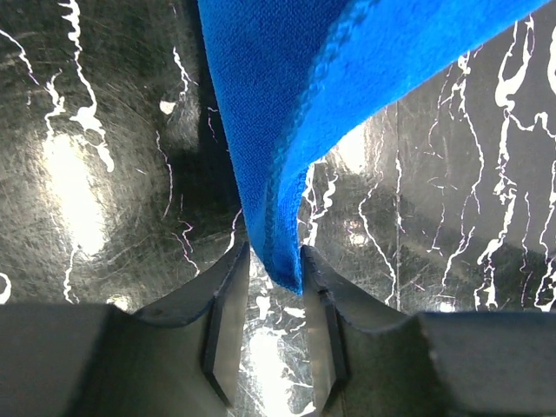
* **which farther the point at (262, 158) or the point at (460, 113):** point at (460, 113)
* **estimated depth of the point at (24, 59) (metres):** 0.12
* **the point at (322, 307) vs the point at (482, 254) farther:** point at (482, 254)
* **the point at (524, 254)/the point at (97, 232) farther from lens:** point at (524, 254)
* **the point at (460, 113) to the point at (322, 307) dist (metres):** 0.16
